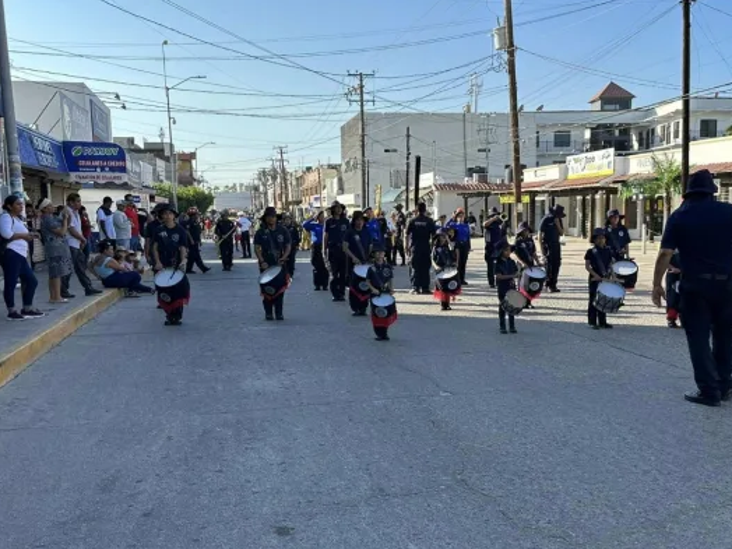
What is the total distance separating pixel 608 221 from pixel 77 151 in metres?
19.4

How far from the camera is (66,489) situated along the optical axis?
4932mm

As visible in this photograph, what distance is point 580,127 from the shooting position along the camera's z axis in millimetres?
71912

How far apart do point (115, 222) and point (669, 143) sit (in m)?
41.4

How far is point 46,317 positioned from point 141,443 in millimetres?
6507

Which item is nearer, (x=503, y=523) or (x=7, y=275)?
(x=503, y=523)

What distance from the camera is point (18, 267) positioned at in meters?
11.4

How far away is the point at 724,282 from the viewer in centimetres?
638

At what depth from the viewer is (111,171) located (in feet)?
87.3

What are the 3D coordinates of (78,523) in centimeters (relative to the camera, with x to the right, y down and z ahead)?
(-149, 129, 438)

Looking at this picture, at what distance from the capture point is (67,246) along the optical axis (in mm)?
13519

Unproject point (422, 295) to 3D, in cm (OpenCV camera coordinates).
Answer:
(108, 40, 1584)

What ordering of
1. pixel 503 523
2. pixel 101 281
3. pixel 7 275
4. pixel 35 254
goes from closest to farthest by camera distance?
pixel 503 523, pixel 7 275, pixel 101 281, pixel 35 254

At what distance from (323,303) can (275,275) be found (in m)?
2.64

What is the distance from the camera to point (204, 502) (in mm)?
4596

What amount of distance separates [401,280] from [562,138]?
187ft

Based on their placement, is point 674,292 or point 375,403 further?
point 674,292

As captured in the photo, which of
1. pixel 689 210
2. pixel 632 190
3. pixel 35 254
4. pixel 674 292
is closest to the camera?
pixel 689 210

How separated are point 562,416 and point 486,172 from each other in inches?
2684

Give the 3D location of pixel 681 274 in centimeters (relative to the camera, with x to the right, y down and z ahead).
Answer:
(253, 0, 655)

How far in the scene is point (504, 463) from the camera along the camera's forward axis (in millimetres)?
5101

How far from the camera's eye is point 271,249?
12479mm

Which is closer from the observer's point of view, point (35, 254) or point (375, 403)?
point (375, 403)
